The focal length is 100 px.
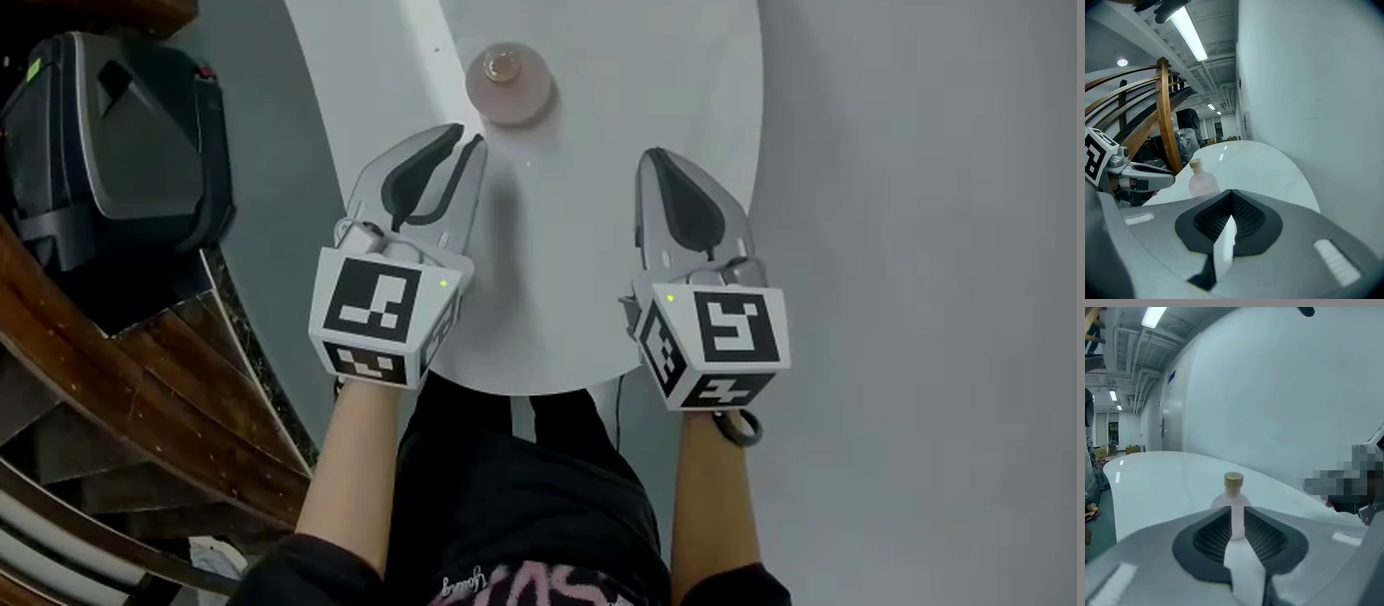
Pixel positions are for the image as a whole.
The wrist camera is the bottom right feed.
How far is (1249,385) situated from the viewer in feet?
1.513

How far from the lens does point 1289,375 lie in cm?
33.8

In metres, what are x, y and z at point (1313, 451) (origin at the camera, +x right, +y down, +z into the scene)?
(0.303, -0.019, 0.332)

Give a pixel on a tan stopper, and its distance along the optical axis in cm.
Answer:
(1233,479), 13.2 cm

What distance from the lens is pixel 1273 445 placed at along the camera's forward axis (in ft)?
1.405

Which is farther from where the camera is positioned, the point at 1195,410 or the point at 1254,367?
the point at 1195,410

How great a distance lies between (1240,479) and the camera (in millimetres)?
133

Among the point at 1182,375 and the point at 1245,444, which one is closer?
the point at 1245,444

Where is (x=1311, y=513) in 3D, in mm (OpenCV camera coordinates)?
(201, 150, 205)

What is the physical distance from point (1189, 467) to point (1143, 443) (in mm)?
4457

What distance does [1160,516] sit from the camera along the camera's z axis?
164mm

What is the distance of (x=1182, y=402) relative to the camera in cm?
89.8

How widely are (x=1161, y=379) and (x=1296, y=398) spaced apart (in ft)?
7.789

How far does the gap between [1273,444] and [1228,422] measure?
0.950ft

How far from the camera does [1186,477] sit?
356mm

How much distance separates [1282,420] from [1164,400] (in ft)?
5.652

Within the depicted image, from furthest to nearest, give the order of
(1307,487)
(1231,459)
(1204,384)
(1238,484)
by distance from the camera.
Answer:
(1204,384) > (1231,459) > (1307,487) > (1238,484)

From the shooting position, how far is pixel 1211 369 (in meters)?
0.613
